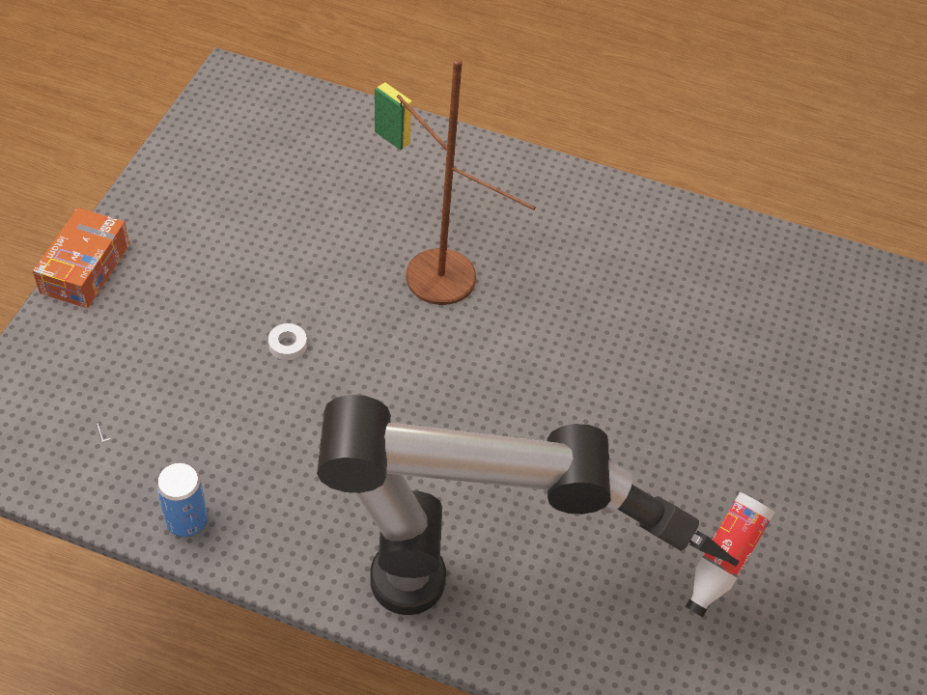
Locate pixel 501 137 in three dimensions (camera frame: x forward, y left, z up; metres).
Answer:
(2.600, -0.077, 0.422)

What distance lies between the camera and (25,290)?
3484mm

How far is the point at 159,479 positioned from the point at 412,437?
1.545 feet

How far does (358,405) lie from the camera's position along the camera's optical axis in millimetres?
1674

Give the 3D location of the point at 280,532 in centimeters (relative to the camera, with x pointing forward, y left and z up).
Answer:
(204.2, 28.9, -29.2)

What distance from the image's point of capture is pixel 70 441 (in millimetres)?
2116

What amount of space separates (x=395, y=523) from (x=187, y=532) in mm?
403

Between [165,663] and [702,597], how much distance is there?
1.461m

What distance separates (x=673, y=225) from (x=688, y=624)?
827 millimetres

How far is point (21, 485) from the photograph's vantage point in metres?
2.063

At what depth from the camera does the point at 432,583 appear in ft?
6.456

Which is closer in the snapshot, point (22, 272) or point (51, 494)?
point (51, 494)

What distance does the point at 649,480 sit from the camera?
2.143 metres

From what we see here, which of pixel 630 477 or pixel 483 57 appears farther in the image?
pixel 483 57

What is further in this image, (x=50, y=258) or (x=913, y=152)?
(x=913, y=152)

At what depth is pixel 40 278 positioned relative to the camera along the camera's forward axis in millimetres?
2252

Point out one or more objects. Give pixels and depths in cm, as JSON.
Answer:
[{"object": "box", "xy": [81, 258], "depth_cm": 226.5}, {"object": "can", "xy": [182, 499], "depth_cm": 193.2}]

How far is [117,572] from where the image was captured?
9.876 ft
